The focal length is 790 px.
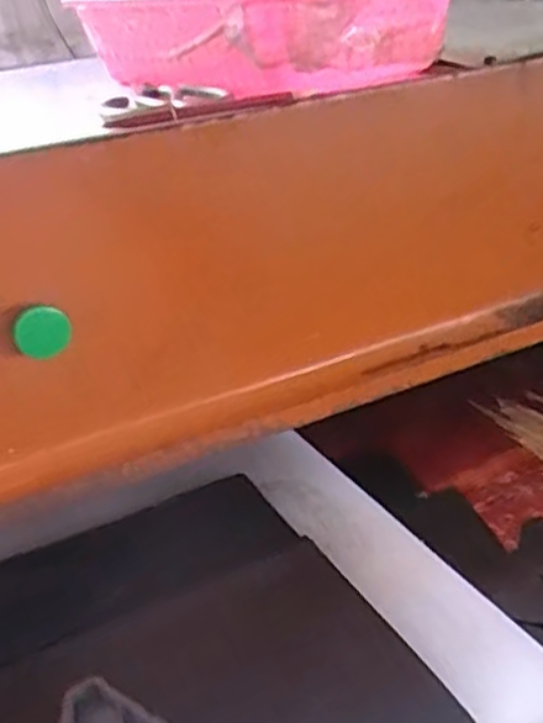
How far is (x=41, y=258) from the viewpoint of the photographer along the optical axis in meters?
0.562

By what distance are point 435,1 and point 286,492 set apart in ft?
1.425

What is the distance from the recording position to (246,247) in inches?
25.27

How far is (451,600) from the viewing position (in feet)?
1.875

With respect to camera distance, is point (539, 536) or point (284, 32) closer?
point (284, 32)

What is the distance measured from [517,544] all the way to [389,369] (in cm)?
19.4

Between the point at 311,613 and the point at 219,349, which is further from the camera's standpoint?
the point at 219,349

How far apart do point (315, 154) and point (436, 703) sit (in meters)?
0.413

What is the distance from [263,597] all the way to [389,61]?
452mm

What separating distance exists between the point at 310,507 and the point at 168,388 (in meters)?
0.163

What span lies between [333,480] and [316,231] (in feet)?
0.717

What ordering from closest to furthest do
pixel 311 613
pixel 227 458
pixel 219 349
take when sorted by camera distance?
pixel 311 613 → pixel 219 349 → pixel 227 458

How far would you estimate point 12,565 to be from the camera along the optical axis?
0.679m

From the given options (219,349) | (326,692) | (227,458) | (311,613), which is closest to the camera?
(326,692)

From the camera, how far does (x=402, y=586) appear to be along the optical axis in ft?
1.940

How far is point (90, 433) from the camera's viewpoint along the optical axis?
624 mm

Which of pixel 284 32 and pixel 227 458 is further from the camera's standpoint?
pixel 227 458

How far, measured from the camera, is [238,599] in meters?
0.610

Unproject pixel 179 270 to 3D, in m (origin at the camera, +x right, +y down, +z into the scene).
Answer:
(-0.071, -0.070, 0.625)

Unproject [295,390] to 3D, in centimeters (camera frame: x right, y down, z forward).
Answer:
(2.1, 2.6, 68.9)

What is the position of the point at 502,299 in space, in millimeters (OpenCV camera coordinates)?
(227, -61, 778)

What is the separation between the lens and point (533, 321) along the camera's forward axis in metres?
0.793

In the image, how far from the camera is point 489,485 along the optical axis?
0.757m
